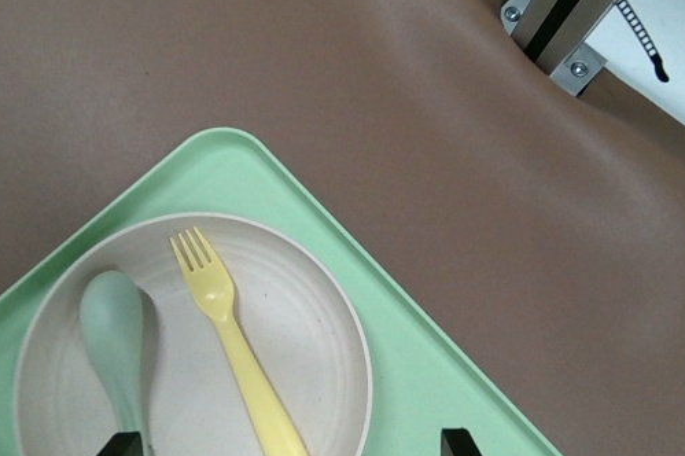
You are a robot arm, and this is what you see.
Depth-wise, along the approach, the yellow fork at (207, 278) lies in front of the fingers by 16.0 cm.
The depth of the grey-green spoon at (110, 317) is 29.8 cm.
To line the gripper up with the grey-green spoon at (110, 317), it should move 11.1 cm left and 0.7 cm up.
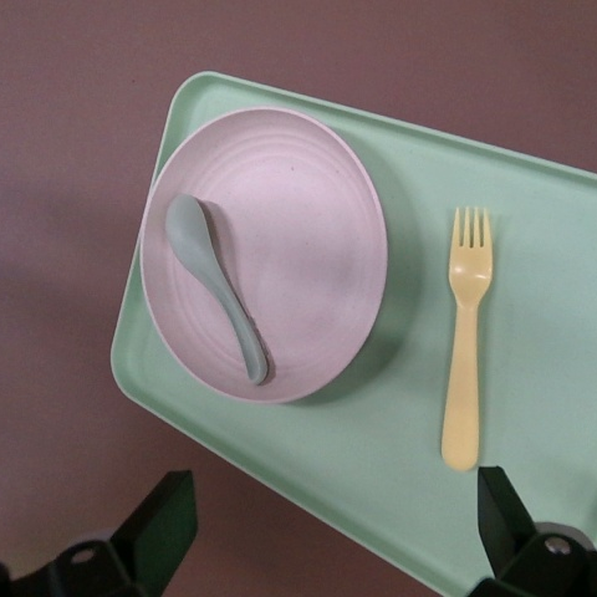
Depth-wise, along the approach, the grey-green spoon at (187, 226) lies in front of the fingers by 20.2 cm.
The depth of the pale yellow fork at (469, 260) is 28.7 cm.
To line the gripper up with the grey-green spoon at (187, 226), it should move 12.0 cm left and 9.1 cm up.
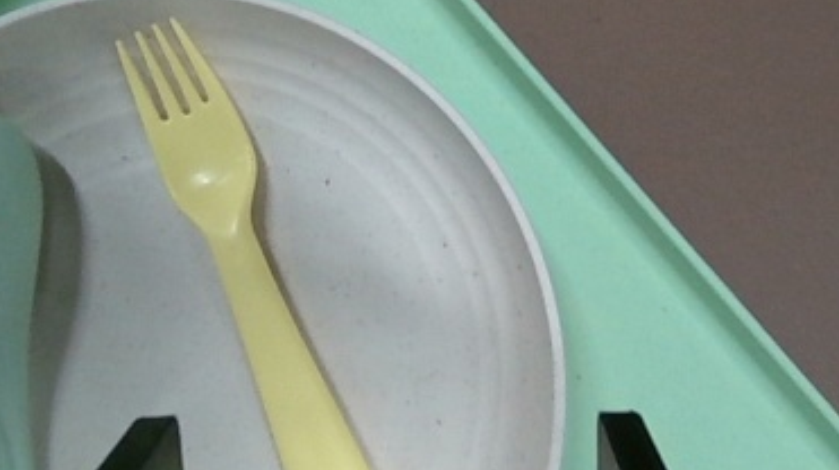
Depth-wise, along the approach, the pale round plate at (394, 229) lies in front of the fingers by 7.8 cm.
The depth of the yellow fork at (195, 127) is 23.2 cm.
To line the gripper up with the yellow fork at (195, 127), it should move 5.6 cm left and 5.3 cm up.
